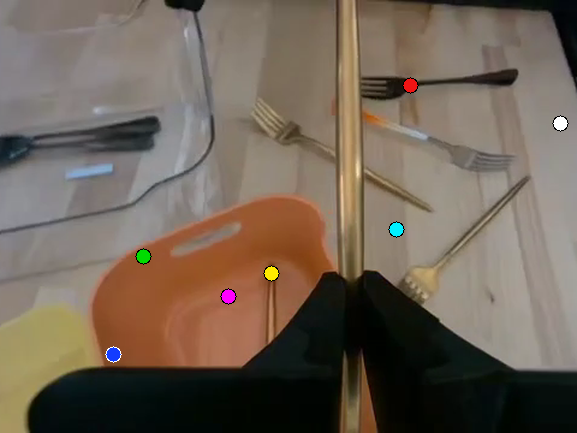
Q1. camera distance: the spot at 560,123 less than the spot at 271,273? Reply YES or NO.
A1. NO

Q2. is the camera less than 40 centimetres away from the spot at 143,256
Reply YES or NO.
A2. YES

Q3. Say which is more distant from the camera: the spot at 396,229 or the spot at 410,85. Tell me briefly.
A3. The spot at 410,85.

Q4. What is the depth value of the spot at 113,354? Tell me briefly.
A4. Around 22.0 centimetres.

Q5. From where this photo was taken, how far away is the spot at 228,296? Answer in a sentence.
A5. The spot at 228,296 sits about 29.1 centimetres away.

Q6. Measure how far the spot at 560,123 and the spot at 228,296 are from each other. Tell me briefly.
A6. Roughly 34.4 centimetres.

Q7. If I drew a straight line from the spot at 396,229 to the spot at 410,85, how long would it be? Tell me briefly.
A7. approx 15.4 centimetres

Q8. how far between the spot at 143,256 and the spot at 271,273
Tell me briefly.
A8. ~9.8 centimetres

